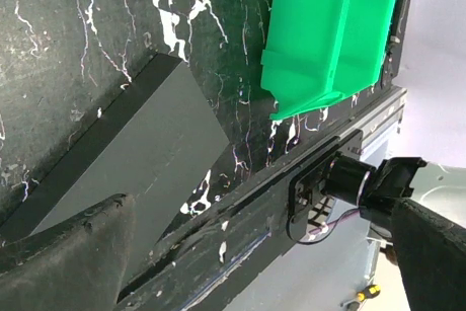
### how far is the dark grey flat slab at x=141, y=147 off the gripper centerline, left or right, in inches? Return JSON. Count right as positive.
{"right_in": -3.3}

